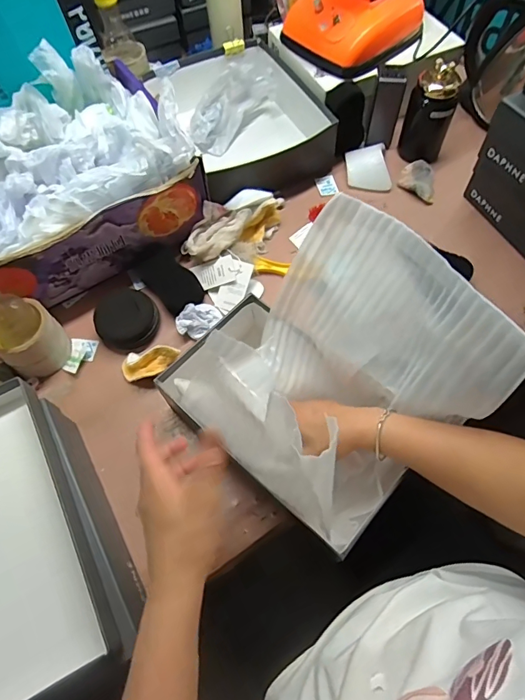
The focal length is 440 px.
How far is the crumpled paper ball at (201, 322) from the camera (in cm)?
65.4
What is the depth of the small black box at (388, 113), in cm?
77.4
